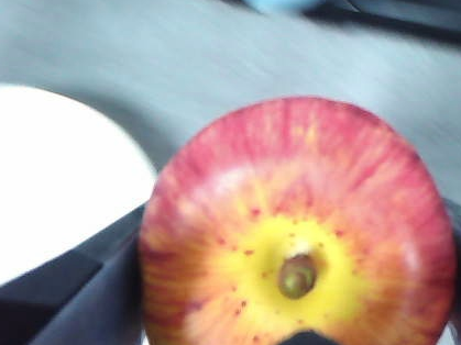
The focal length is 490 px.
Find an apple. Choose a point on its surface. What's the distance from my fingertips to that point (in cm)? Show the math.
Where the fingertips would meet: pixel (298, 203), depth ≈ 13.4 cm
Apple: pixel (296, 219), depth ≈ 9.1 cm
Ahead = object depth − fingertip depth = 9.1 − 13.4 = -4.3 cm
Right of the fingertips ≈ 0.0 cm
Down from the fingertips ≈ -0.6 cm
Distance = √(ahead² + right² + down²) = √((-4.3)² + 0.0² + (-0.6)²) = 4.3 cm
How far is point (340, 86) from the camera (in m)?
0.273
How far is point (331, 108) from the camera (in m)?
0.100
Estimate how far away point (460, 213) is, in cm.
12.3
